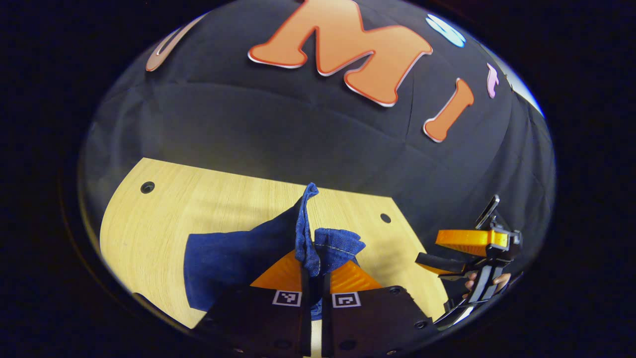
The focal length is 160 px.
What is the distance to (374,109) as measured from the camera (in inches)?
14.21

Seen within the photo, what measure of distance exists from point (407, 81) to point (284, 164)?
461mm

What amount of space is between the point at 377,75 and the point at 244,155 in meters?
0.450

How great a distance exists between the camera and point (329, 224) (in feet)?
1.618

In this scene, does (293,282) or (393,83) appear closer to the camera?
(293,282)

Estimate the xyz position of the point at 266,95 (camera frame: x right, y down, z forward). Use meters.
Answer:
(-0.118, -0.225, 0.298)

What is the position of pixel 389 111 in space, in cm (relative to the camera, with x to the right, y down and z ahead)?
(19.2, -21.8, 35.8)

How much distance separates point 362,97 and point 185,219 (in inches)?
23.61

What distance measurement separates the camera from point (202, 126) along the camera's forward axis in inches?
12.69

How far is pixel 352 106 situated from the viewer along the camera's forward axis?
1.172ft

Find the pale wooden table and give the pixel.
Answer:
[189, 199]

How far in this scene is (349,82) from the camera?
0.298m

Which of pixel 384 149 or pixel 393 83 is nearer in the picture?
pixel 393 83

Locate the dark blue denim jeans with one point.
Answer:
(233, 258)

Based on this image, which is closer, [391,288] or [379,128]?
[391,288]

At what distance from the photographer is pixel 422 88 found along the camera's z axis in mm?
281

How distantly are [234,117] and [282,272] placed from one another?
39.7 cm

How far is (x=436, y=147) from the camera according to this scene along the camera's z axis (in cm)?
41.7

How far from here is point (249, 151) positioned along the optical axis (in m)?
0.435
